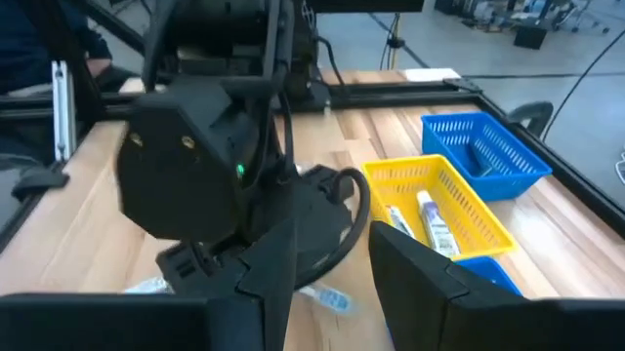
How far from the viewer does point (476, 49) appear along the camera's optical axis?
3.411 m

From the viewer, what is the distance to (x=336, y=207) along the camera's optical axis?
0.239 m

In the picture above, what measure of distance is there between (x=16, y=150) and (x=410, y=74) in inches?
30.50

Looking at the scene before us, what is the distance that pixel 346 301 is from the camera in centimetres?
29.9

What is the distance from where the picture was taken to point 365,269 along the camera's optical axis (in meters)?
0.342

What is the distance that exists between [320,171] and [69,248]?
297 millimetres

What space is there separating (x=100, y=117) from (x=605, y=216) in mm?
781

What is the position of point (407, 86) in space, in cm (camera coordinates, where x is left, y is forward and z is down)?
(-20.4, 65.5, -19.0)

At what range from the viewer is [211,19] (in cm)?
17.9

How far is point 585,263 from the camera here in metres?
0.353

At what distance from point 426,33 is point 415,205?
13.092 feet

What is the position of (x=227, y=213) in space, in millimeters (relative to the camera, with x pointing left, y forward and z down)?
(40, 152, 17)

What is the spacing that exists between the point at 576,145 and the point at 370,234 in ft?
8.650

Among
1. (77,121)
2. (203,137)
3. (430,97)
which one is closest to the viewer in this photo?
(203,137)

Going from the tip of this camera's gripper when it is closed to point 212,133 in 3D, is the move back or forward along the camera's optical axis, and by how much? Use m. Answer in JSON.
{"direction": "forward", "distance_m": 0.033}

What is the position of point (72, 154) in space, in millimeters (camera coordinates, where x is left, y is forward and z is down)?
(367, 486, -36)

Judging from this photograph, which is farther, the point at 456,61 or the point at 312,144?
the point at 456,61

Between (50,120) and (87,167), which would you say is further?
(50,120)

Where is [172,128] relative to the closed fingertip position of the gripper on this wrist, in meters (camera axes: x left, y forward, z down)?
(0.069, 0.026, -0.040)

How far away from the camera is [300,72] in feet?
1.839

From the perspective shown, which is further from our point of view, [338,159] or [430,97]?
[430,97]

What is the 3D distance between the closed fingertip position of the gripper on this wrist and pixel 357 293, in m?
0.237

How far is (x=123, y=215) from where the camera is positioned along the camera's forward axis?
39.3 cm

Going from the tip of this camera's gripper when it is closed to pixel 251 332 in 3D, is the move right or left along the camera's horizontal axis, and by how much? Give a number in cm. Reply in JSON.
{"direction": "left", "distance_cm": 2.0}

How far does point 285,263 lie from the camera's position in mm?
79

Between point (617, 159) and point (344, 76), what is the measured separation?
2244 mm

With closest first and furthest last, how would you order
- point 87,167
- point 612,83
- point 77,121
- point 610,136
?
point 87,167
point 77,121
point 610,136
point 612,83
